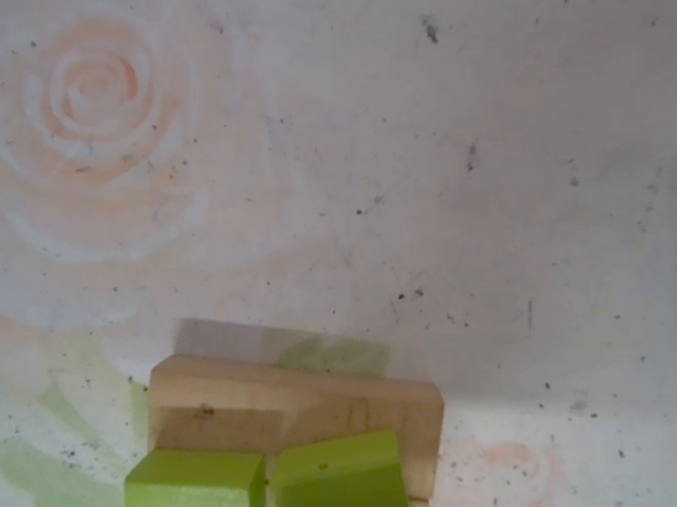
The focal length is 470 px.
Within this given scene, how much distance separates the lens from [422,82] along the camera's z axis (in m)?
0.122

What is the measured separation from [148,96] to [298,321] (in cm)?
6.7

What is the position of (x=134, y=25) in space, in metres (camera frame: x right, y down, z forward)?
(-0.051, -0.053, 0.126)

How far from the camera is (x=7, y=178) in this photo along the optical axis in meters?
0.131

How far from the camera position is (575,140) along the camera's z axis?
0.120 m

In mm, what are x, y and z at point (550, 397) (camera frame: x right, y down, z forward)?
(59, 38, 125)

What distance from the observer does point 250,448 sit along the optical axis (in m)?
0.116

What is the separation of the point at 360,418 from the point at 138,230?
0.248 feet

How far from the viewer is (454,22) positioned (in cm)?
12.1

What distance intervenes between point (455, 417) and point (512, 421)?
1.6cm

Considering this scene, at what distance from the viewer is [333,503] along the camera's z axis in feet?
0.326

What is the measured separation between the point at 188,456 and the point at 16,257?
7.1cm

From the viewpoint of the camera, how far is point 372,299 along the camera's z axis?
0.414 ft

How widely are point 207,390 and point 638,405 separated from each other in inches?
4.61

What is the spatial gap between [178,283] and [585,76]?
0.384ft

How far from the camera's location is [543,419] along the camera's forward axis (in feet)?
0.410

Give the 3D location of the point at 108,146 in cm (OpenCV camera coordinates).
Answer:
(-6.0, -2.5, 12.8)

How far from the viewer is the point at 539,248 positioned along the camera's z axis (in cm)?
12.3
